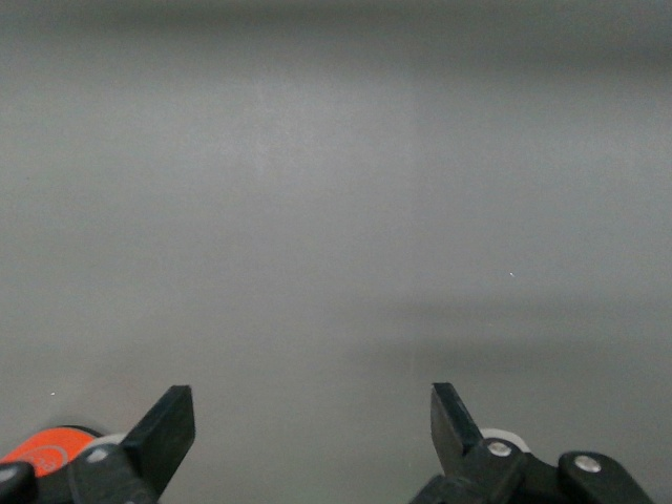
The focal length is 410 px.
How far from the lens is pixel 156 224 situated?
1.938 feet

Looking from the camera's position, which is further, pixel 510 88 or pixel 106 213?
pixel 106 213

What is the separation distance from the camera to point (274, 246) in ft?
1.917

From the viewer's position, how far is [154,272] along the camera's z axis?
60.1cm

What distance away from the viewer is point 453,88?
0.541 m

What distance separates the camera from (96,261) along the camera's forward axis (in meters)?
0.604

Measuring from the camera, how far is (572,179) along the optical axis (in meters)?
0.547

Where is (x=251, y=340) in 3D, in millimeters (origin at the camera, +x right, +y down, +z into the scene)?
(-131, 125, 606)

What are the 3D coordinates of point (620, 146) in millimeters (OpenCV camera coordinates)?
(374, -147, 537)

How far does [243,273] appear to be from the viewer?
1.944ft

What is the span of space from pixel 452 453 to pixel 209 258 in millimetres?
522

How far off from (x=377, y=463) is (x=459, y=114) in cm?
52.2

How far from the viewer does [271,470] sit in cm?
63.1

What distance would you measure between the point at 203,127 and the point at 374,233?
11.11 inches

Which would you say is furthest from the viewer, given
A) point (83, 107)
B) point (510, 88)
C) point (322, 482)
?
point (322, 482)

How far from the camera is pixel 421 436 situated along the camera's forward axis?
1.994 ft

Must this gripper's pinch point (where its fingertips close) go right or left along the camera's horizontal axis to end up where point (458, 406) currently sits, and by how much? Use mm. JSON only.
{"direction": "right", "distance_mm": 48}

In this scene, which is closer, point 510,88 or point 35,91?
point 510,88

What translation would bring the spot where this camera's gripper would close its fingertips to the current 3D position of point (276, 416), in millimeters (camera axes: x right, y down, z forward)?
(-85, 181, 454)

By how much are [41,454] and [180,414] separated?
2.014 ft

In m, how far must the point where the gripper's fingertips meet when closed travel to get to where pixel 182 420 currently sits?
0.050

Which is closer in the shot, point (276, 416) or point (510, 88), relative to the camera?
point (510, 88)

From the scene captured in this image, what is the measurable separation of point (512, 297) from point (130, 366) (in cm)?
58.0

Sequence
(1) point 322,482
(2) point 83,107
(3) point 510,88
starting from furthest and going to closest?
(1) point 322,482
(2) point 83,107
(3) point 510,88

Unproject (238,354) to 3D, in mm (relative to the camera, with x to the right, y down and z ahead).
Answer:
(-151, 147, 610)

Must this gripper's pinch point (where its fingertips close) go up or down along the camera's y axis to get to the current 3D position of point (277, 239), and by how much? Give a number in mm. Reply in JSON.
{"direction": "up", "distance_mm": 86}

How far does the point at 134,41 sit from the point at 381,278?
47.7 centimetres
